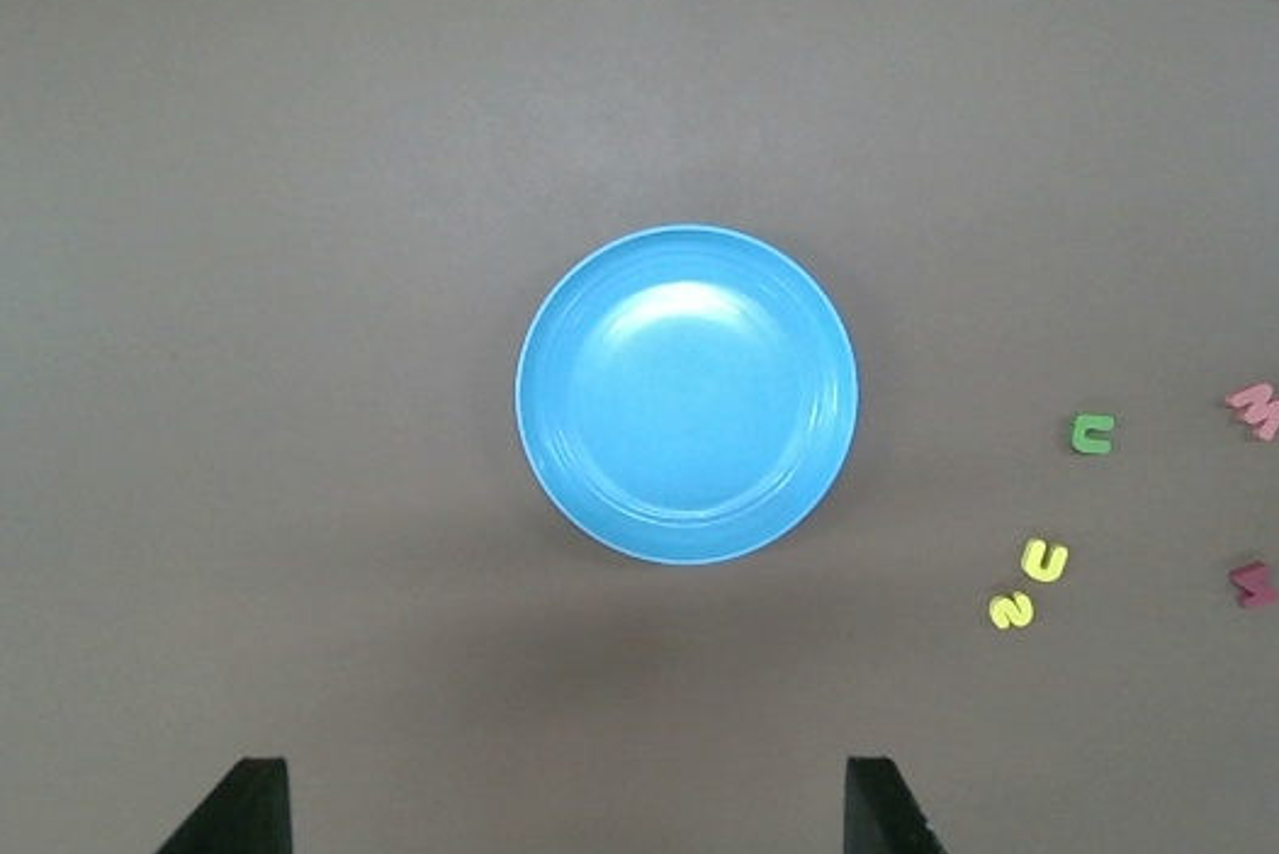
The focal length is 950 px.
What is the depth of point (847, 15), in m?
0.544
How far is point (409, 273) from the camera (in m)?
0.563
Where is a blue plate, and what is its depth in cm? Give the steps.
Pixel: (684, 385)
Edge pixels: (516, 395), (857, 395)
Span in pixels = 857 − 516 = 341 px
True span ≈ 19.7 cm
Depth = focal length × true span ÷ span in pixels = 950 × 19.7 ÷ 341 = 54.9 cm
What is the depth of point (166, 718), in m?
0.597
